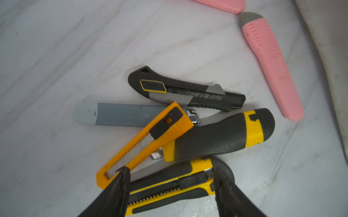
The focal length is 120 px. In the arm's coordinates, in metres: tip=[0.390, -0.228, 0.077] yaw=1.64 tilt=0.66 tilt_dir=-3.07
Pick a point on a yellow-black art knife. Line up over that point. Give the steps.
Yellow-black art knife: pixel (169, 189)
Spot straight below the gripper: (172, 158)
Gap right in the picture ≈ -0.004 m
Gap up in the picture ≈ -0.033 m
Picture right, in the arm's axes = (cos(yaw), sin(yaw)) = (cos(1.64), sin(1.64)) = (-0.069, 0.998)
Picture up, in the arm's axes = (-sin(yaw), cos(yaw)) = (-0.998, -0.069)
Move = gap right * picture right + gap up * picture up = -0.004 * (-0.069, 0.998) + (-0.033) * (-0.998, -0.069) = (0.033, -0.002) m
Goal = tip + move = (0.390, -0.228) + (0.033, -0.002) = (0.423, -0.230) m
Length of the move = sqrt(0.033^2 + (-0.002)^2) = 0.033 m
Lined up before the move (within 0.02 m)? 0.033 >= 0.02, so no
